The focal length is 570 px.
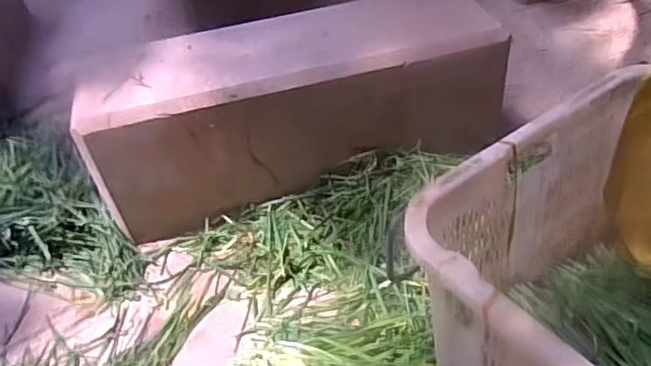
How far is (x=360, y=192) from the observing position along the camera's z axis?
1.113 m

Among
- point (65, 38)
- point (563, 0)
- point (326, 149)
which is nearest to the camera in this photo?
point (326, 149)

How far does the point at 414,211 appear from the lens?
61.1cm

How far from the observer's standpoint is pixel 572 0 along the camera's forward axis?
1.694 metres

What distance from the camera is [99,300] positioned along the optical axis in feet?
3.473

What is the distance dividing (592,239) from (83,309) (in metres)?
0.902

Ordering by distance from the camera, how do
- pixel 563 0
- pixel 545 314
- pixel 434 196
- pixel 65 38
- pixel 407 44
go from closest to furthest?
1. pixel 434 196
2. pixel 545 314
3. pixel 407 44
4. pixel 563 0
5. pixel 65 38

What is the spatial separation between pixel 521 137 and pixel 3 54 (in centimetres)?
165.0

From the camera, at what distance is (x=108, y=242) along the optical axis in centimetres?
111.5

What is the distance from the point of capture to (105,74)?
3.472ft

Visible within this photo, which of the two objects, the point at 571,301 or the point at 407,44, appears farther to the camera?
the point at 407,44

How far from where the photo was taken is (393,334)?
873 millimetres

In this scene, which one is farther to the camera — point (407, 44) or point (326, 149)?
point (326, 149)

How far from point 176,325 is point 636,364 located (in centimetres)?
72.2

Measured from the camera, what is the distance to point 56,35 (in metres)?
1.960

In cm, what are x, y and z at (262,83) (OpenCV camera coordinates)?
(-11.0, -17.5, 101.7)

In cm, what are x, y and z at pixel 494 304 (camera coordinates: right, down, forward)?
(15.3, 11.0, 50.4)

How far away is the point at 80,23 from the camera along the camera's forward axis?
2.042 metres

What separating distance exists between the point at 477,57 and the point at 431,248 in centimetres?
59.4

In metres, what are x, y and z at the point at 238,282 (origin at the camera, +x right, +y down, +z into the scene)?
(-0.159, 0.183, 1.042)

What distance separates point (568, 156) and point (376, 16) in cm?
48.1

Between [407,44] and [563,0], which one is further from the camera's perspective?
[563,0]

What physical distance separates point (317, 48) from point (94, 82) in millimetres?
407
